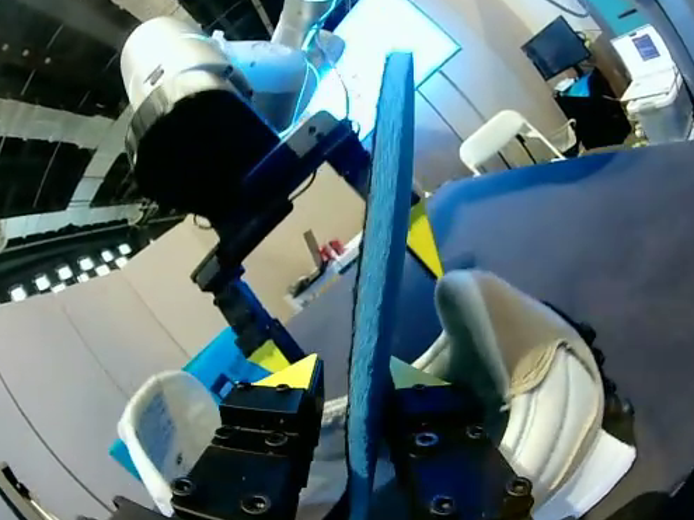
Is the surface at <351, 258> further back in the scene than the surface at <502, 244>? Yes.
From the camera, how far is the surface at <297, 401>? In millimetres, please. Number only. 82
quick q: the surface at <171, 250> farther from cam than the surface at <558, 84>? Yes.
